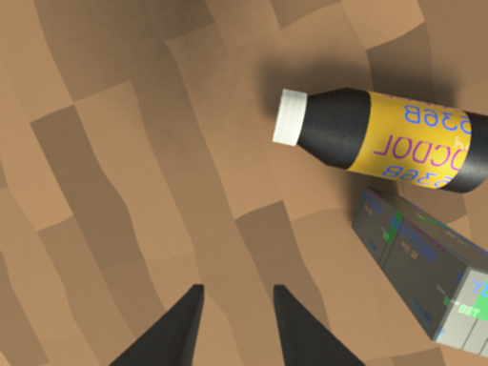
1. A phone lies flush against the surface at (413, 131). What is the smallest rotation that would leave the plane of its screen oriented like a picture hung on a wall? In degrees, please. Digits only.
74
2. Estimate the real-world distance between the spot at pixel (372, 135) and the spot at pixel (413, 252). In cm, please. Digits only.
6.0
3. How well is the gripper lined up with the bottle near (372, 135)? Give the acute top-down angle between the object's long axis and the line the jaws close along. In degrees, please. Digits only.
11
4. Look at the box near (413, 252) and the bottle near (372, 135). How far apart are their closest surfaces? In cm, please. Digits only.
1.1
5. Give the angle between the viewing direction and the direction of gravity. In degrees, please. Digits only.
13
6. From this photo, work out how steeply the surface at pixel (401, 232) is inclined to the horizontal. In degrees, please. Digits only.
90
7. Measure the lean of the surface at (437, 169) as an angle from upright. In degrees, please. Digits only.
63
